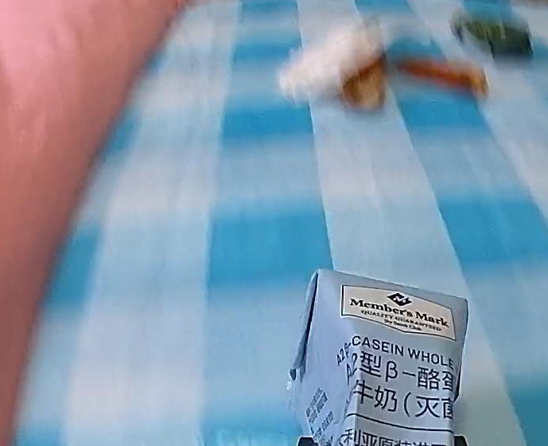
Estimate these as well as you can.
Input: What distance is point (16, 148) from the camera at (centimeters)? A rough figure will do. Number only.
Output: 26
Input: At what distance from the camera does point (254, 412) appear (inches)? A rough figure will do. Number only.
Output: 7
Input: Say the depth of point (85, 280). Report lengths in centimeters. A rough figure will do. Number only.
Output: 23
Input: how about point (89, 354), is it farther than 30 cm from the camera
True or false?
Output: false
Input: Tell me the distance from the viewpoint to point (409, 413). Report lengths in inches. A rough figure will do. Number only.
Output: 4
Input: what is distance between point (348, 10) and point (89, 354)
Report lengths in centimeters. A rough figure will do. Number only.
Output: 39
